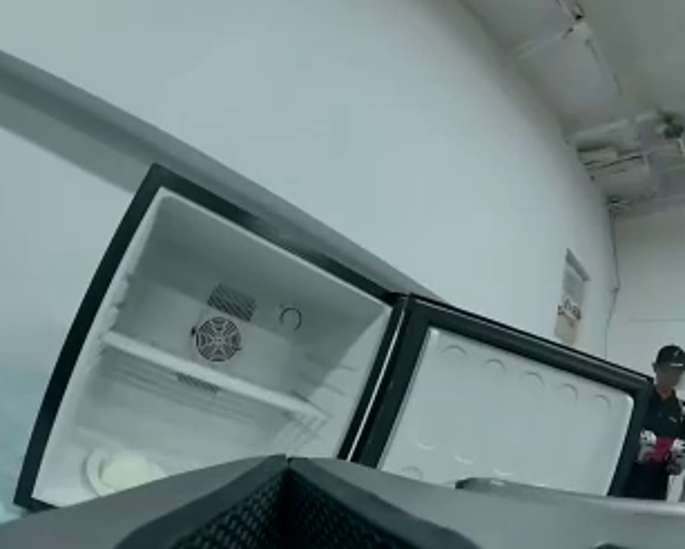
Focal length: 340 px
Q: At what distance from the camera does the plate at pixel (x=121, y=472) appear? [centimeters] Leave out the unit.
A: 36.6
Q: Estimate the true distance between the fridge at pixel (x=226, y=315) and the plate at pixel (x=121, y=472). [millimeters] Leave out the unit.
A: 310
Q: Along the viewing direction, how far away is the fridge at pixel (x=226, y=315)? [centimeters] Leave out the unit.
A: 58.1
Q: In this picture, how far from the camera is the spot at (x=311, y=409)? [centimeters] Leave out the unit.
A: 51.6
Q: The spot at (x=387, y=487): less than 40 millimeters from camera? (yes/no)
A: No.
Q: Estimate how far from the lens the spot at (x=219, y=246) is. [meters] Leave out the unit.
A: 0.484
